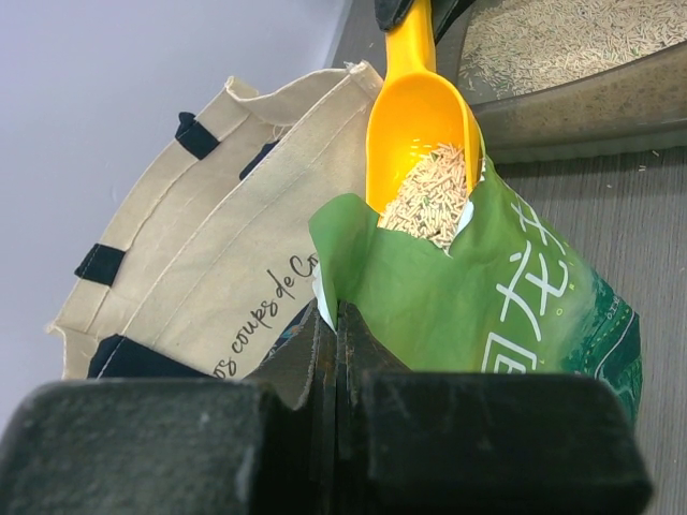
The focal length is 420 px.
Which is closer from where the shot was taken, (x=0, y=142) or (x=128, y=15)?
(x=0, y=142)

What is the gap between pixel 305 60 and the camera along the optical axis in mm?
677

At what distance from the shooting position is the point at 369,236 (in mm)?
172

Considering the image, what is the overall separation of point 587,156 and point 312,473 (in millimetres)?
408

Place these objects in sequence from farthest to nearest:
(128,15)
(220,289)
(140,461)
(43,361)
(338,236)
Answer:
1. (128,15)
2. (43,361)
3. (220,289)
4. (338,236)
5. (140,461)

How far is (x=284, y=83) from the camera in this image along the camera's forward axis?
64.8 centimetres

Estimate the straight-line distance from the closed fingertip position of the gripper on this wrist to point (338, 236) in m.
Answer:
0.027

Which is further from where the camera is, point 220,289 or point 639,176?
point 639,176

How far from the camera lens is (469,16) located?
43.6 cm

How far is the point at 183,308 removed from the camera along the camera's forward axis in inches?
11.78

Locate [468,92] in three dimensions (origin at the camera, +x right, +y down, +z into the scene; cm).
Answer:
(14.6, -19.6, 49.3)

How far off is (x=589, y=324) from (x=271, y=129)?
25.8cm

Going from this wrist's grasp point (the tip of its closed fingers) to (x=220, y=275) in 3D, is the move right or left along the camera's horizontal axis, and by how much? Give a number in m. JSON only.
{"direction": "left", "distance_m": 0.085}

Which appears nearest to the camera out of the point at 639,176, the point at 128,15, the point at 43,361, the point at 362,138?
the point at 362,138

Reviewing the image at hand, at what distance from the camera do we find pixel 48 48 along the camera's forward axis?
1.375ft

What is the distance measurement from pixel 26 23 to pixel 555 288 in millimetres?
518

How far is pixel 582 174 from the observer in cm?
39.0

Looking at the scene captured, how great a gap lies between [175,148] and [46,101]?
0.540ft

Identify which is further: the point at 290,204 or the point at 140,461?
the point at 290,204

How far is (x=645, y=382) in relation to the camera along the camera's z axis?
1.025 feet

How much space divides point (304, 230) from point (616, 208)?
275mm

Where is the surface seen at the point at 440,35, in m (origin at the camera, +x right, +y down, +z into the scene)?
(0.057, -0.133, 0.247)

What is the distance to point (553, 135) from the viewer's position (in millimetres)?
347

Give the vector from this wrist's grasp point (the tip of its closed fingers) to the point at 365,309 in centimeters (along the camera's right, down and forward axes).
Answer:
(1.1, 0.1, 1.4)

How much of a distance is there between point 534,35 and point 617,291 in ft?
0.982

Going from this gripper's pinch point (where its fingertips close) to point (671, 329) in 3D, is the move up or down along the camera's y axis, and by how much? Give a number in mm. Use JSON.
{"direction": "down", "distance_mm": 35}

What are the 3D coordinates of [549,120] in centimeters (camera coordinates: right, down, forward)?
(16.6, -11.3, 34.0)
